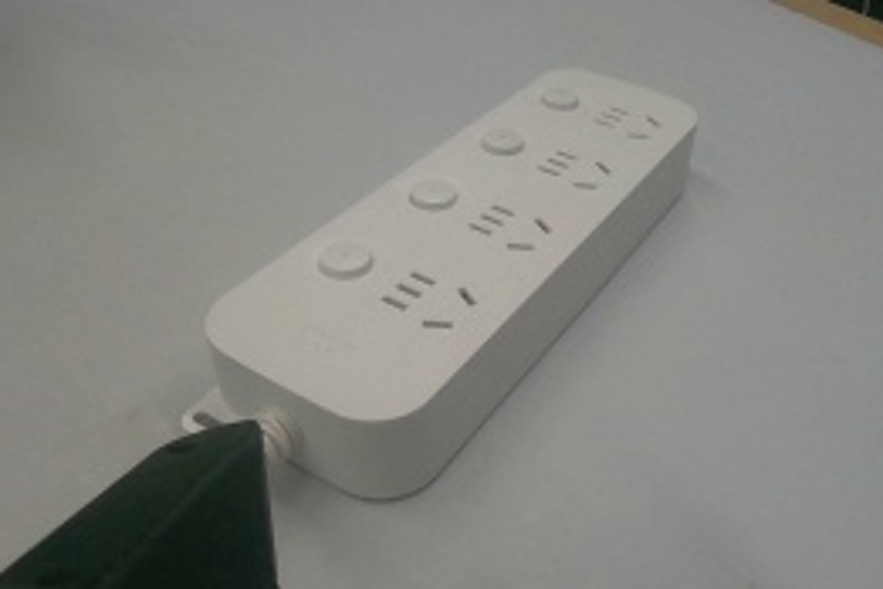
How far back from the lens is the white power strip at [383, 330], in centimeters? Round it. 19 cm.
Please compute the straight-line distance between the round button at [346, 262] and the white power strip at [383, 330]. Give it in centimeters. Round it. 3 cm.
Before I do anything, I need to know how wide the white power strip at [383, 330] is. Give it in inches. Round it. 3 in.
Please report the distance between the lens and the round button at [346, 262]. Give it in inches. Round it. 8 in.
